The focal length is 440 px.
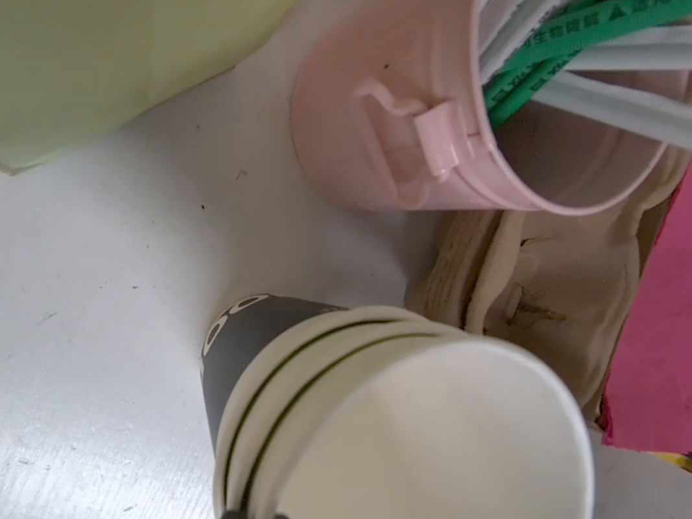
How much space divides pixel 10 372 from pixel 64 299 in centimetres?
3.8

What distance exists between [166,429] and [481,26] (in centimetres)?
19.9

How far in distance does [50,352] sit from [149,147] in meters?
0.10

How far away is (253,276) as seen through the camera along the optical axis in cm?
21.9

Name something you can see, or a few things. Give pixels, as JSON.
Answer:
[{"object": "topmost cup", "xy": [433, 497]}]

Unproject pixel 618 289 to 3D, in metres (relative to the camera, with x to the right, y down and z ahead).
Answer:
(0.138, 0.017, 0.260)

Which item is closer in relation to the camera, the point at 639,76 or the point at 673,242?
the point at 639,76

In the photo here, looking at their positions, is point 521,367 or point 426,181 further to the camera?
point 426,181

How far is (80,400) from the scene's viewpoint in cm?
17.9

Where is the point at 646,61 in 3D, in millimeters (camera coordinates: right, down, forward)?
(96, -60, 173)

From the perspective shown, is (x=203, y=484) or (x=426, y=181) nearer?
(x=426, y=181)

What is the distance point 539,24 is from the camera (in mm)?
147

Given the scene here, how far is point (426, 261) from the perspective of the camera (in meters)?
0.28

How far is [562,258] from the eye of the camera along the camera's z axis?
10.53 inches

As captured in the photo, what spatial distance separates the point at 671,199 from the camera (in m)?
0.29

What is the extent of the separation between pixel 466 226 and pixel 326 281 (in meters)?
0.07

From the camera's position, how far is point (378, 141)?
0.548ft

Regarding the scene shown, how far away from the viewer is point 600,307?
0.26 metres
